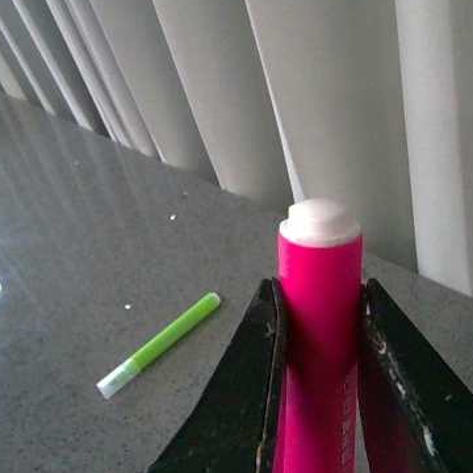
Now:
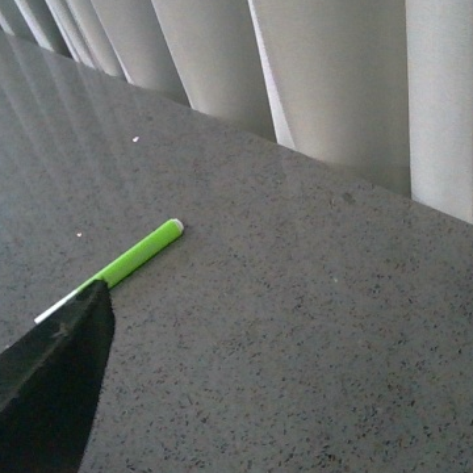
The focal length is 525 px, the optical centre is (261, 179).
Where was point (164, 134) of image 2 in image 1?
[198, 212]
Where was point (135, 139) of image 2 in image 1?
[172, 217]
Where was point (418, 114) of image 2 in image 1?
[419, 205]
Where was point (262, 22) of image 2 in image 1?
[285, 126]
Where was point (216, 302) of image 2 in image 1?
hidden
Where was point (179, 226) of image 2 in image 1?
[217, 299]
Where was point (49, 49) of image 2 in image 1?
[88, 128]
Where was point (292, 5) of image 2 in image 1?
[311, 114]
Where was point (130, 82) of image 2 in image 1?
[164, 161]
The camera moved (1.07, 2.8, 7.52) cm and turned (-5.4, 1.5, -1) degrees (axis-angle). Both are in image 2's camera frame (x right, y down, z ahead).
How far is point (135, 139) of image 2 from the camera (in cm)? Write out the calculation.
Match in image 1: (172, 217)
Lens distortion: small
With the camera's turn undone = (172, 217) rotated by (5.4, -1.5, 1) degrees = (158, 166)
Parallax in y = 166 - 139 = 27 px
Pixels from centre = 166 - 179 = -13 px
Depth = (focal length × move down - pixels from centre × move ahead) / parallax = (525 × 2.8 - (-13) × 7.52) / 27 = (1470 - (-97.76)) / 27 = 1567.76 / 27 = 58.1 cm
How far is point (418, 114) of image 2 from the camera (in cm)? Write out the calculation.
Match in image 1: (419, 205)
Lens distortion: small
With the camera's turn undone = (419, 205) rotated by (5.4, -1.5, 1) degrees = (404, 158)
Parallax in y = 158 - 114 = 44 px
Pixels from centre = 158 - 179 = -21 px
Depth = (focal length × move down - pixels from centre × move ahead) / parallax = (525 × 2.8 - (-21) × 7.52) / 44 = (1470 - (-157.92)) / 44 = 1627.92 / 44 = 37.0 cm
